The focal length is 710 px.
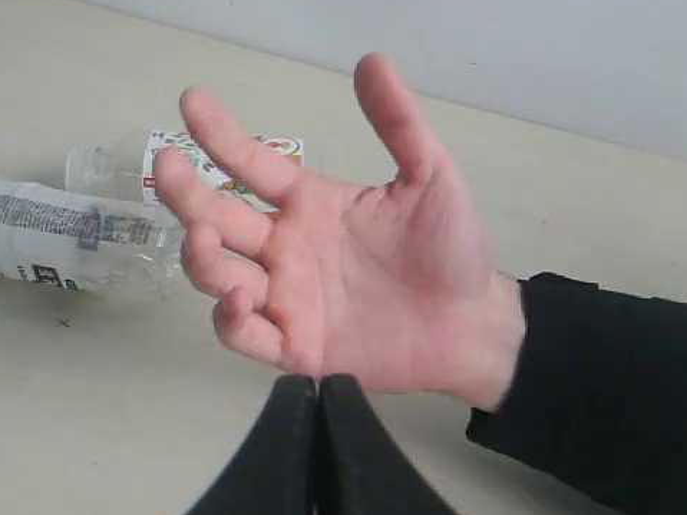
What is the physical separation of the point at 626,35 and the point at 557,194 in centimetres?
14.0

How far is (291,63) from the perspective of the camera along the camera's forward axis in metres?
0.698

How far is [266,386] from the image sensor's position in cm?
43.3

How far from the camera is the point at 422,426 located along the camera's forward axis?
42.5cm

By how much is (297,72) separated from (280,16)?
0.184ft

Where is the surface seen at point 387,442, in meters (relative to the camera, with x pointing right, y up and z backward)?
(0.006, -0.025, -0.096)

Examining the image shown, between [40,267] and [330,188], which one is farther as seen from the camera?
[40,267]

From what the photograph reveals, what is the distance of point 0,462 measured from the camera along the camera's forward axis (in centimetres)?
38.2

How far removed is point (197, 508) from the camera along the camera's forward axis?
0.257 feet

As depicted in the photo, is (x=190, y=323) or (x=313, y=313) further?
(x=190, y=323)

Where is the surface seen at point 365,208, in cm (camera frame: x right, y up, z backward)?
(0.8, 1.9, -27.8)

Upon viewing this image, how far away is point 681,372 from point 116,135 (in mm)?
468

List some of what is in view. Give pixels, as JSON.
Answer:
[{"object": "green-orange fruit label", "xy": [281, 145]}]

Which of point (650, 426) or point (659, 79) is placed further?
point (659, 79)

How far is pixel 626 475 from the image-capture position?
295 millimetres

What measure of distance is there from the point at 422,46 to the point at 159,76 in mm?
248

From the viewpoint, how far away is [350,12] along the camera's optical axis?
65.3cm

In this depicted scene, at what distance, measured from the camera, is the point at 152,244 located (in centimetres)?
42.1
